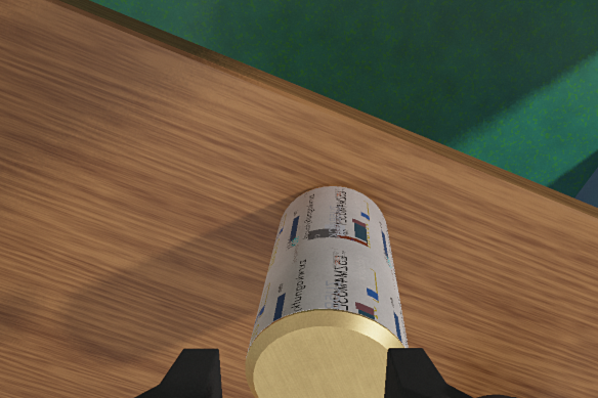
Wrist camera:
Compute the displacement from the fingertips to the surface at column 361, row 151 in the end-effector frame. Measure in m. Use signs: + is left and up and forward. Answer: (-0.033, +0.025, +0.166)
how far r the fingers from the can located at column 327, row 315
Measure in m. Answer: 0.055
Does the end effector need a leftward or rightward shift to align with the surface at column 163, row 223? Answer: left
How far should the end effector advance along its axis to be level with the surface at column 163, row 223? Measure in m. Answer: 0.183
